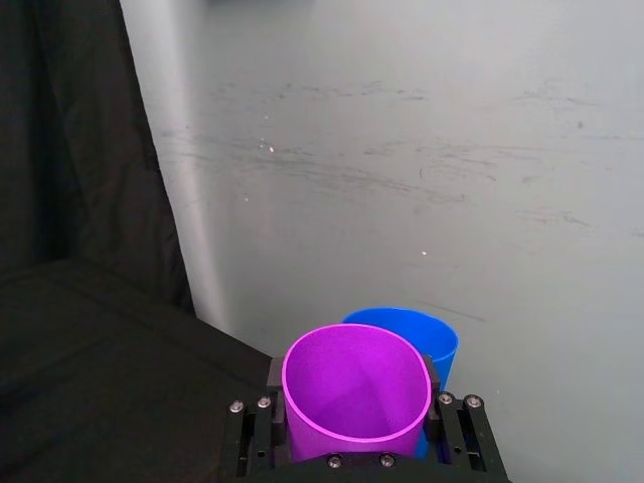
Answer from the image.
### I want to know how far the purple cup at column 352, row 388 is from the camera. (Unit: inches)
6.6 inches

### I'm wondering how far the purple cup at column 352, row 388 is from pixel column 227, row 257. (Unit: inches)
32.9 inches

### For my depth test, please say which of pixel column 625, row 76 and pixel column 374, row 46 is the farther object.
pixel column 374, row 46

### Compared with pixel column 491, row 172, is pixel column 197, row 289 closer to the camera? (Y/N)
N

